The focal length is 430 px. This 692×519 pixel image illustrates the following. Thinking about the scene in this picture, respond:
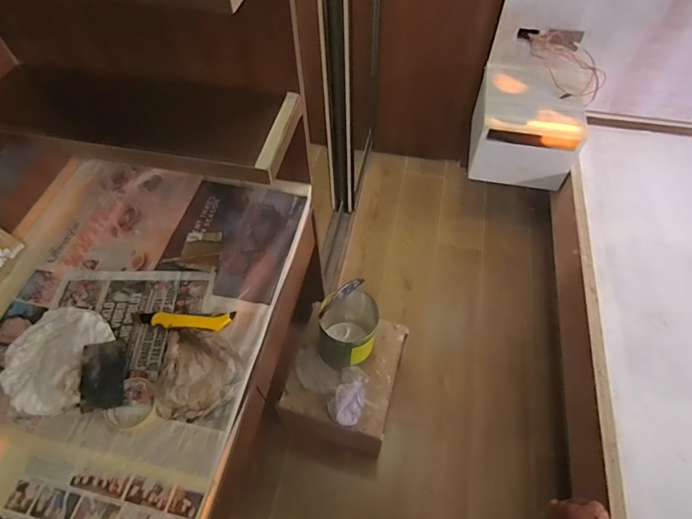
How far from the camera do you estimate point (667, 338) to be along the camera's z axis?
1287 mm

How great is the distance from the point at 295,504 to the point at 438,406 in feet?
1.820

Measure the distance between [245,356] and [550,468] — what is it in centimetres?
106.5

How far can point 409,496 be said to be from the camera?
1370 mm

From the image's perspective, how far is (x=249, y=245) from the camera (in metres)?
0.898

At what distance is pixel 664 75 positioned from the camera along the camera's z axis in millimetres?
1528

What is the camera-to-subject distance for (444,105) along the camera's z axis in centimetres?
180.5

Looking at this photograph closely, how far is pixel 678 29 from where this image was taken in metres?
1.394

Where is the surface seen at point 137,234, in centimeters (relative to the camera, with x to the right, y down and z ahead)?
(-45.1, -5.5, 92.9)

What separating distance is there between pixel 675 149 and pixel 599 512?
1.552 meters

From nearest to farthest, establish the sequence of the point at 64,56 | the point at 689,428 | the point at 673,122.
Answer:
1. the point at 64,56
2. the point at 689,428
3. the point at 673,122

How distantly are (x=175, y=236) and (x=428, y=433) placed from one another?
101.1cm

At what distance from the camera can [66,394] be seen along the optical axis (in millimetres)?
717

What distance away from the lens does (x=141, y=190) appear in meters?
1.002

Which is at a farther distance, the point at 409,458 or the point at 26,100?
the point at 409,458

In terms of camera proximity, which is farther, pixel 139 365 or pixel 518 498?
pixel 518 498

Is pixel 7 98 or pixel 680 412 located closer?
pixel 7 98

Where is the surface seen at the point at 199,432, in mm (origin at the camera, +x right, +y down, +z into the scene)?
(-241, 285, 707)

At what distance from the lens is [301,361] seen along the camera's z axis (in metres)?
1.277

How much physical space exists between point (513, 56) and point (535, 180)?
46.4cm

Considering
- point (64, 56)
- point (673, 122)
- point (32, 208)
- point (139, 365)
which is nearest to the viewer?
point (139, 365)

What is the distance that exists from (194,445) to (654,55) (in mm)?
1824

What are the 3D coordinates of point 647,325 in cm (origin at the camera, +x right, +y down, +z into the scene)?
(90.9, 19.8, 129.5)
